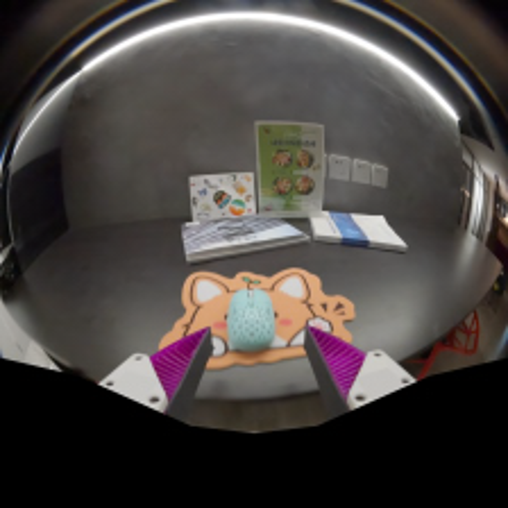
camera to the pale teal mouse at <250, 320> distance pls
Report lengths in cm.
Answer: 22.0 cm
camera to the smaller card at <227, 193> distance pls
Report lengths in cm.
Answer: 62.3 cm
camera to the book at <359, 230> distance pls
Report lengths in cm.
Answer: 53.0 cm
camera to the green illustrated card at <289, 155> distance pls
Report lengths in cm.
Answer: 54.2 cm
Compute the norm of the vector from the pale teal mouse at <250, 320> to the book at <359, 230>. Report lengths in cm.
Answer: 46.7 cm
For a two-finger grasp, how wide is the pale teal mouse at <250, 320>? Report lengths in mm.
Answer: 54 mm
